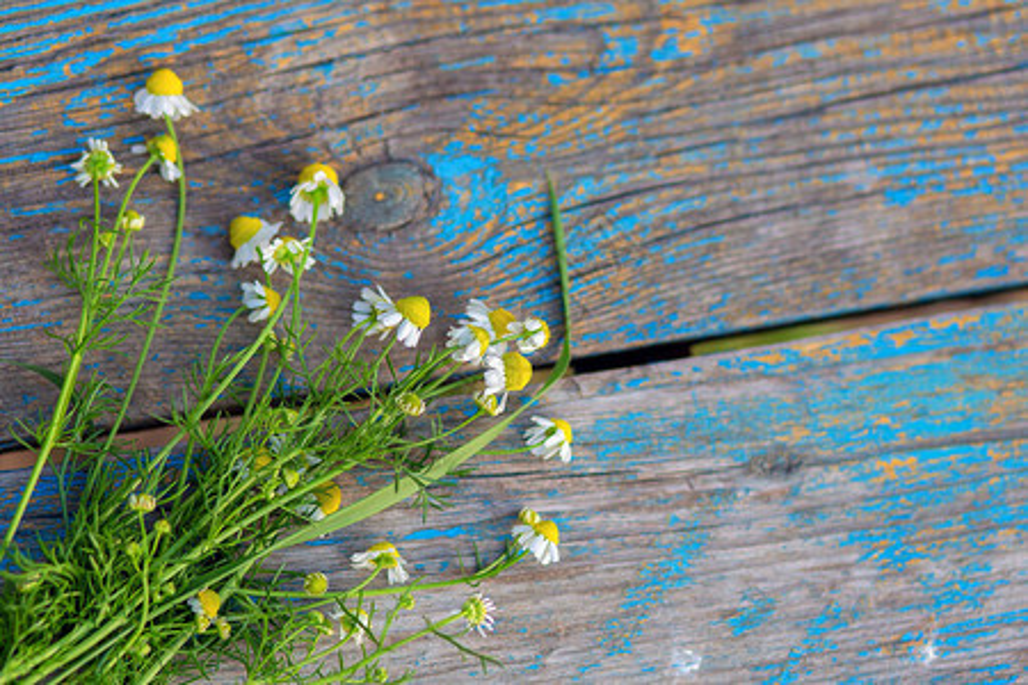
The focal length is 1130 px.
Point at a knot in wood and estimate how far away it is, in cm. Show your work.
Position in the image: (387, 195)
Edges: (348, 204), (432, 186)
Span in pixels = sqrt((432 - 348)**2 + (204 - 186)**2) = 86 px
Actual span ~ 3.1 cm
Depth = focal length * actual span / span in pixels = 1130 * 3.1 / 86 = 40.7 cm
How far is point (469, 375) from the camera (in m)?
0.408
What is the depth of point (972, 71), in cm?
42.6
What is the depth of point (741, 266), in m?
0.422
